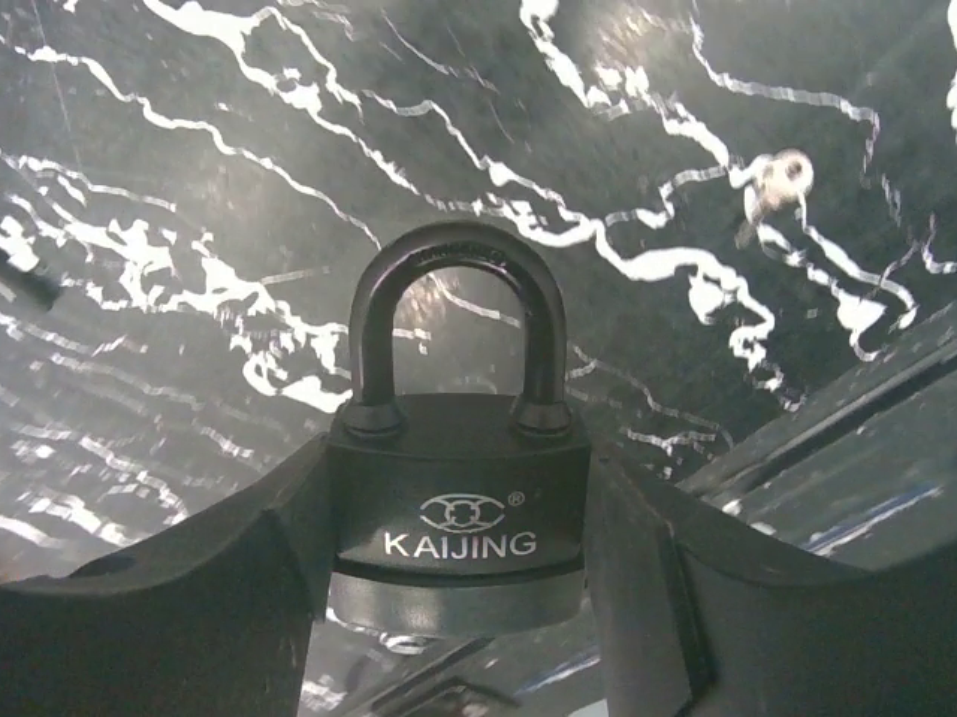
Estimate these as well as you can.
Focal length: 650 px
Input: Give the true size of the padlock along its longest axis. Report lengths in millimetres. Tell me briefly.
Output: The estimate for the length of the padlock is 86mm.
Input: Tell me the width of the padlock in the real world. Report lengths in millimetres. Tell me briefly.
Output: The true width of the padlock is 52mm.
